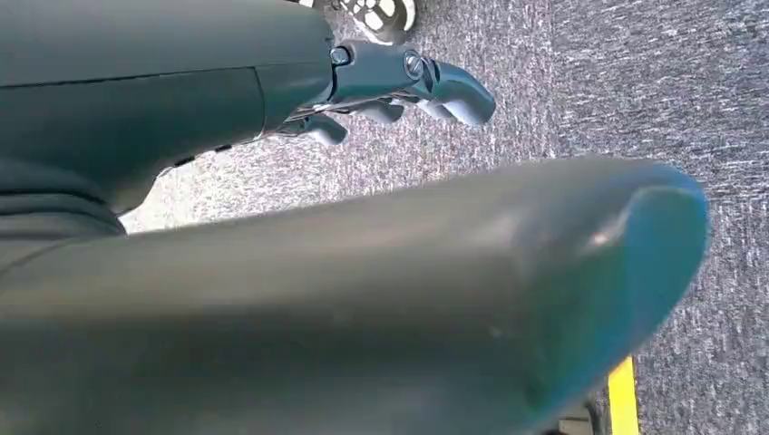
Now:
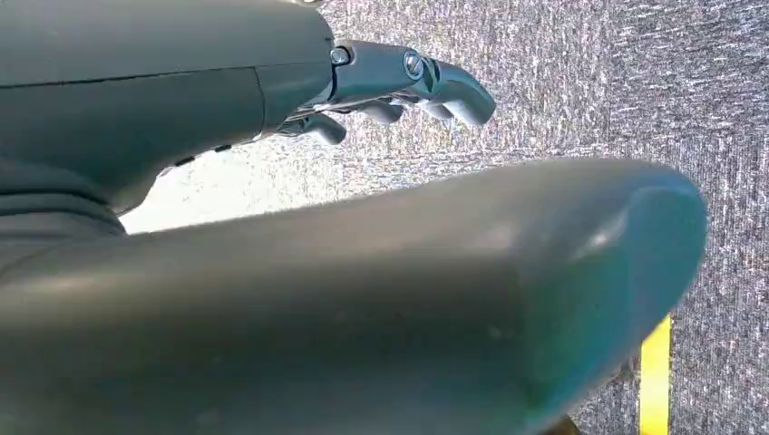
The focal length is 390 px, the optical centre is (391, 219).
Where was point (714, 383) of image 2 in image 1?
out of view
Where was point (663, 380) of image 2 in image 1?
out of view
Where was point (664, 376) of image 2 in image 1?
out of view
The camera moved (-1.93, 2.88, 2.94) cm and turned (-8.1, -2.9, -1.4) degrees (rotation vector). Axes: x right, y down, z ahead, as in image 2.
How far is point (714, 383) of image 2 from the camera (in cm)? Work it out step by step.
Same point in image 1: out of view, so can't triangulate
Depth ≈ 33.4 cm
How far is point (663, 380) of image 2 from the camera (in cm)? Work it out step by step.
Same point in image 1: out of view, so can't triangulate
Depth ≈ 35.2 cm
